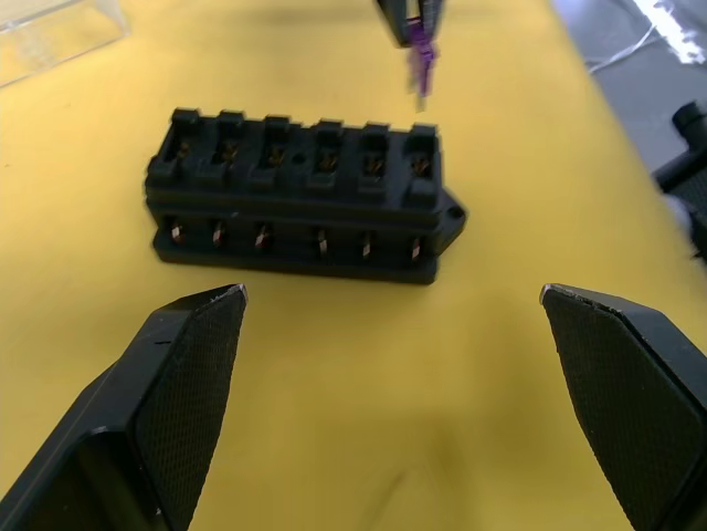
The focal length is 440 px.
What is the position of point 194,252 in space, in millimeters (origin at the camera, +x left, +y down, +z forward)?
(48, -3, 133)

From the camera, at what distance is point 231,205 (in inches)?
4.87

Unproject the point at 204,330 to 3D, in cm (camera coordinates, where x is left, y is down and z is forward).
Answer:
(2.6, 1.2, 7.7)

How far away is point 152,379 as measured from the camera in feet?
0.200

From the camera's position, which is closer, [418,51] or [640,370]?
[640,370]

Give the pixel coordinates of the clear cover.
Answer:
[56,34]

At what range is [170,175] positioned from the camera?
0.120 m

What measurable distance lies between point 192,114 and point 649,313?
0.126m

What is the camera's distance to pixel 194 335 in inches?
2.87

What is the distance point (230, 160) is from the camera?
0.420ft

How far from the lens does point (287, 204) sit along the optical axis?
0.121 meters

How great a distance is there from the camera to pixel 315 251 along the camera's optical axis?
0.132 m

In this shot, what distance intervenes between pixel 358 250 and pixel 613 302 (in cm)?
7.0

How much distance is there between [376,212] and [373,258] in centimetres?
1.6

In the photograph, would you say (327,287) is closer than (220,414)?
No

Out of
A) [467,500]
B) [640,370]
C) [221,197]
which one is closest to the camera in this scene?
[640,370]

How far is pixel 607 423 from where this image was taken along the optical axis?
75 millimetres
